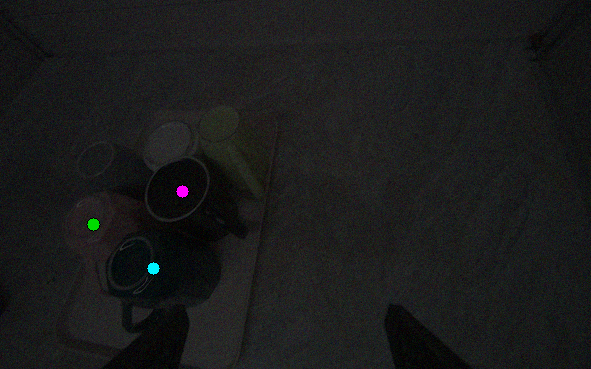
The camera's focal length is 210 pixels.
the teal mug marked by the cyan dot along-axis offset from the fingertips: 3 inches
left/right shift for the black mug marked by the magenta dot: 5 inches to the left
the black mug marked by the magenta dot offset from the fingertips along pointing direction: 6 inches
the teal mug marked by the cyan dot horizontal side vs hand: left
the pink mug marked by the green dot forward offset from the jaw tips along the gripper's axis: 5 inches
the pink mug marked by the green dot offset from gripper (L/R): 8 inches to the left
